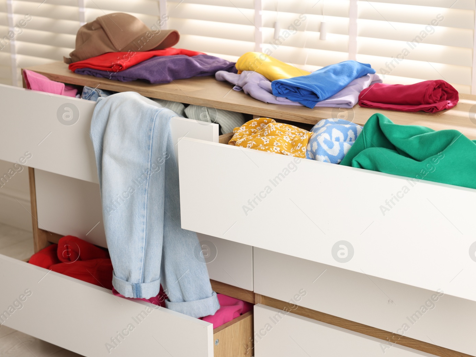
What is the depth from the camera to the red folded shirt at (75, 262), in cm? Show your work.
Edge pixels: (30, 257), (112, 284)
Physical size across the line of sight: about 26.1 cm
Apparent size = sqrt((112 - 30)^2 + (284 - 257)^2) = 86 px
Focal length: about 560 px
Depth = focal length * physical size / apparent size = 560 * 26.1 / 86 = 170.0 cm
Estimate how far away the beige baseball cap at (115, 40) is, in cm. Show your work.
Edge pixels: (64, 58), (178, 41)
Physical size across the line of sight: about 36.8 cm
Apparent size = sqrt((178 - 64)^2 + (58 - 41)^2) = 115 px
Depth = focal length * physical size / apparent size = 560 * 36.8 / 115 = 179.2 cm
